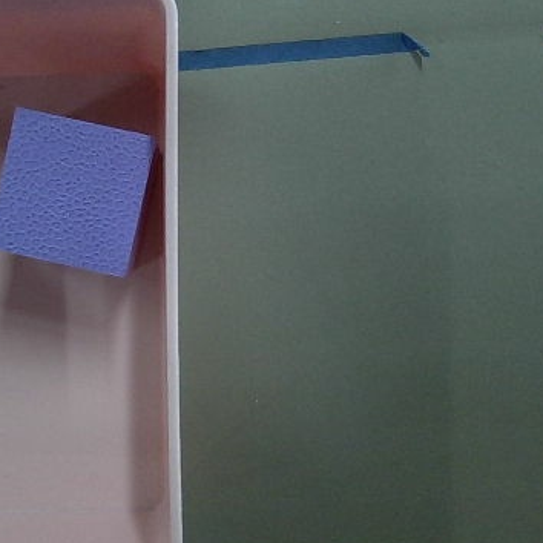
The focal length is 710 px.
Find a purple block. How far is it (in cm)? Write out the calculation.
Location: (74, 174)
Edge pixels: (2, 177), (142, 207)
Size in pixels = sqrt((142 - 2)**2 + (207 - 177)**2) = 143 px
Actual size ~ 6.0 cm
Distance = focal length * actual size / size in pixels = 710 * 6.0 / 143 = 29.8 cm
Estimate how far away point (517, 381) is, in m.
0.354
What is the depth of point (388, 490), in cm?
35.6
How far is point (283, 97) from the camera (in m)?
0.357
